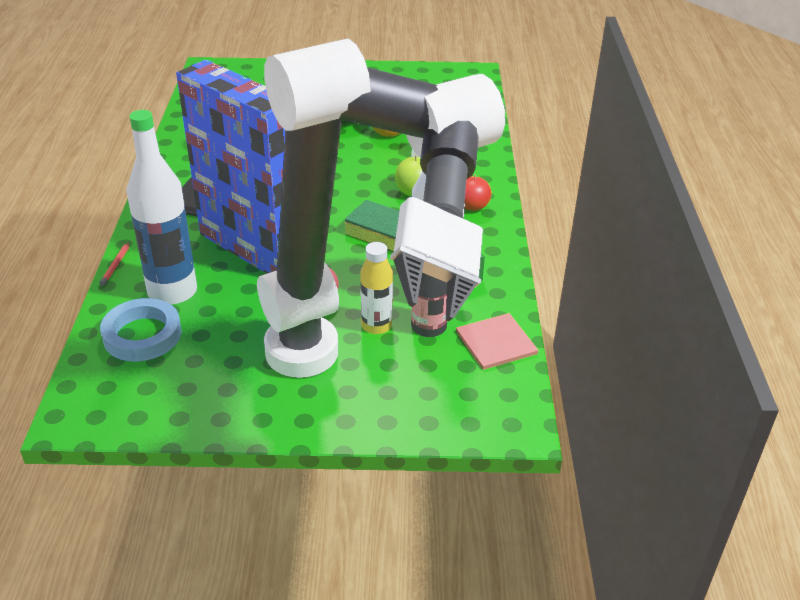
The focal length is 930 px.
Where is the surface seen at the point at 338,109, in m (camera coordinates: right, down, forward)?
(-0.064, -0.198, 0.968)

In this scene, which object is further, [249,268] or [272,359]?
[249,268]

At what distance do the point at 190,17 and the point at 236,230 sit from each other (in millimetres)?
3215

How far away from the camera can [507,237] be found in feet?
5.135

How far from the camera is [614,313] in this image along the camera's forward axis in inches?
74.46

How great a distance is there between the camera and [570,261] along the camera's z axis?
238.9 centimetres

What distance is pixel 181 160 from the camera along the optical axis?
173.9cm

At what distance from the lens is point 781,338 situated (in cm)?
267.8

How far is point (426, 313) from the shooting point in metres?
1.341

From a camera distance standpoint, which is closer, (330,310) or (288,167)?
(288,167)

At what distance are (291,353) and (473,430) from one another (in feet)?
0.892

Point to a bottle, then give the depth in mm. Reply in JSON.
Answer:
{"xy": [430, 308], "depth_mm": 1334}

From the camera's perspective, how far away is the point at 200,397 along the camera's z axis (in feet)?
4.158

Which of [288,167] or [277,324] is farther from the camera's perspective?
[277,324]

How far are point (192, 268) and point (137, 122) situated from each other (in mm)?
257

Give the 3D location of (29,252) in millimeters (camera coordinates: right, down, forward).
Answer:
(-1170, -150, 2940)

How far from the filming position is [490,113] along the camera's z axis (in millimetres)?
1017

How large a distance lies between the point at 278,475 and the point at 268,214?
1.037 m
